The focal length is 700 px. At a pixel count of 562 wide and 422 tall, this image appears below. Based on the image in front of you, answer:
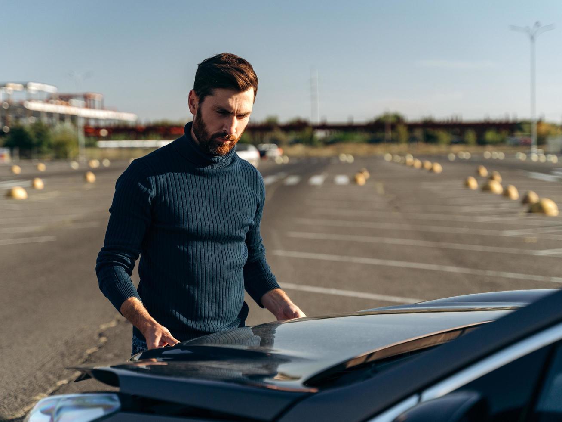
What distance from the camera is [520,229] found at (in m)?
13.6

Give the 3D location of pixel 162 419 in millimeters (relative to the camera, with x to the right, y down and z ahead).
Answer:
(-276, 486, 1638)

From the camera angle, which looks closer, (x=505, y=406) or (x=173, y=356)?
(x=505, y=406)

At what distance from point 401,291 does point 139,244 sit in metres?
5.78

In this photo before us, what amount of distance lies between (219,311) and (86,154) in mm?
76240

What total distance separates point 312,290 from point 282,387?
6460 millimetres

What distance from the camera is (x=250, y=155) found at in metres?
49.9

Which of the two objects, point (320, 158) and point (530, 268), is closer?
point (530, 268)

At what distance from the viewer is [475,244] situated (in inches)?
461

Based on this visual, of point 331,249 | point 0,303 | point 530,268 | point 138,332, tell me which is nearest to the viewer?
point 138,332

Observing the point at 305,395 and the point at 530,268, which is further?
the point at 530,268

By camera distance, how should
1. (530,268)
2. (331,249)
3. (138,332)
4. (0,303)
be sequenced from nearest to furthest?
(138,332) < (0,303) < (530,268) < (331,249)

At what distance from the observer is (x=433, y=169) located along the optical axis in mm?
37284

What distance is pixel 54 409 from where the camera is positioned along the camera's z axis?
1843mm

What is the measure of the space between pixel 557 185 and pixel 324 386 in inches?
1037

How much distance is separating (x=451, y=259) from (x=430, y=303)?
8.00 meters

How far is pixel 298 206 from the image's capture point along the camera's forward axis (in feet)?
61.6

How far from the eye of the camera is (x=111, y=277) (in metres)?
2.51

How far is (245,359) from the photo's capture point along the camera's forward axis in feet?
6.34

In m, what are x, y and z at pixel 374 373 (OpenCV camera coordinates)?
(0.23, 0.40, 1.75)

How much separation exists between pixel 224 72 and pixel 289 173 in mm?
34046

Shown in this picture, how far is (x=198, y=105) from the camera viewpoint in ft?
8.54

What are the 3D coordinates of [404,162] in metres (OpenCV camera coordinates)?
(8.81, -3.42, 50.43)
